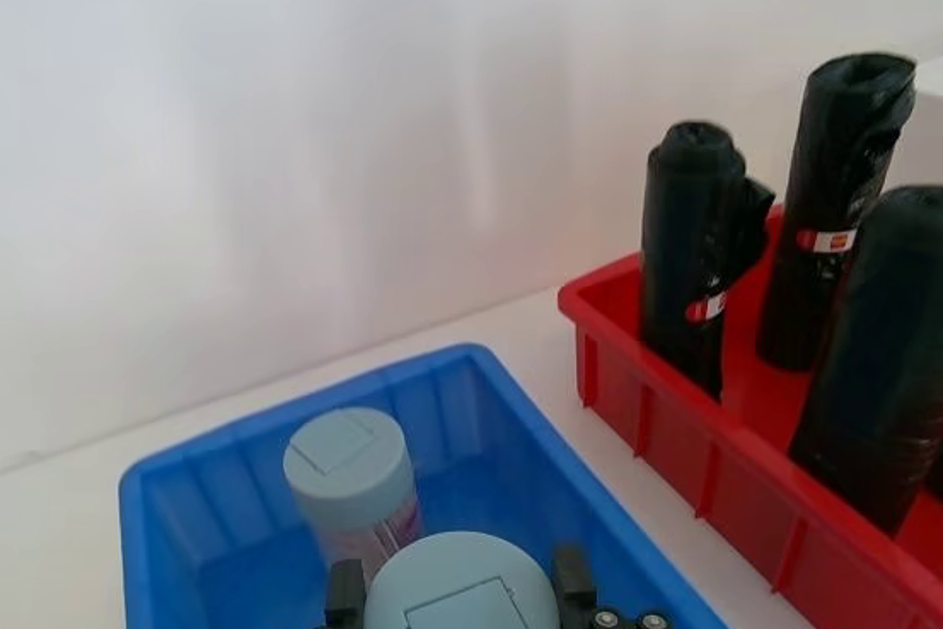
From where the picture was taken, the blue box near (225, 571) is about 0.313 m away.
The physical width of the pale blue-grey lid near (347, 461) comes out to 0.045 m.
